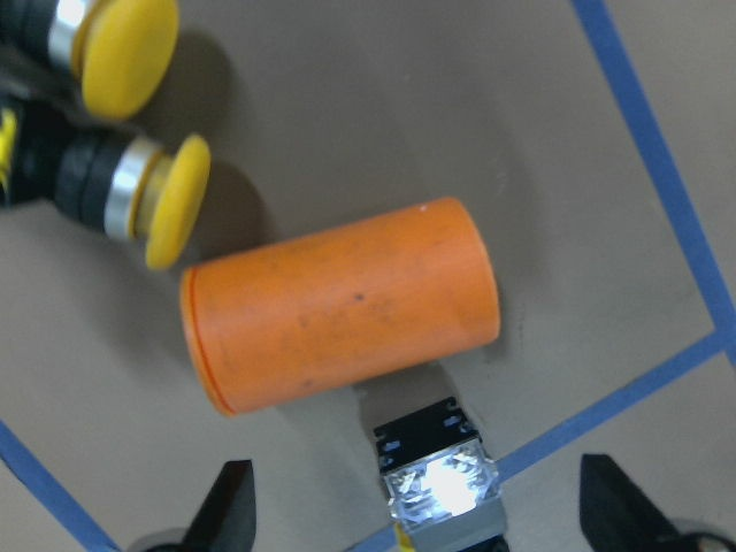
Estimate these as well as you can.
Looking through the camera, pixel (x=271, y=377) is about 13.8 centimeters away.
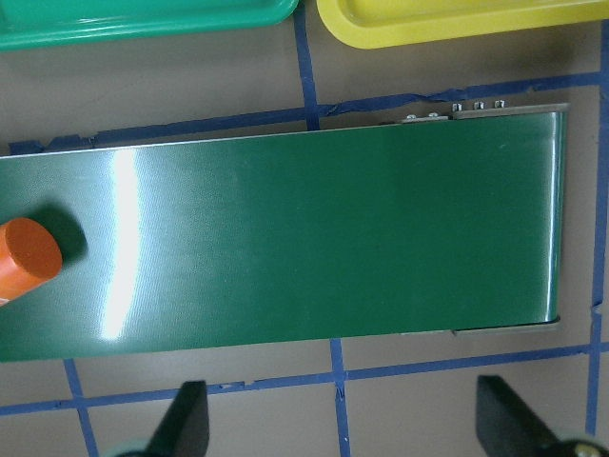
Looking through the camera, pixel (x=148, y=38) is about 33.9 centimeters away.
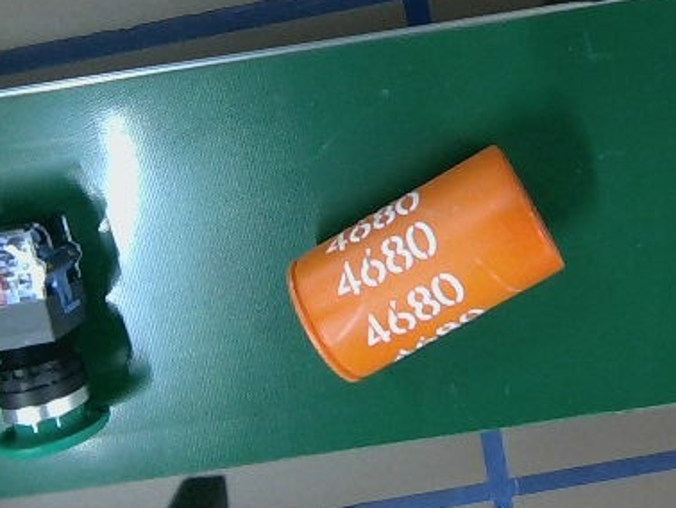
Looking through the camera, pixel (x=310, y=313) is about 26.6 centimeters away.
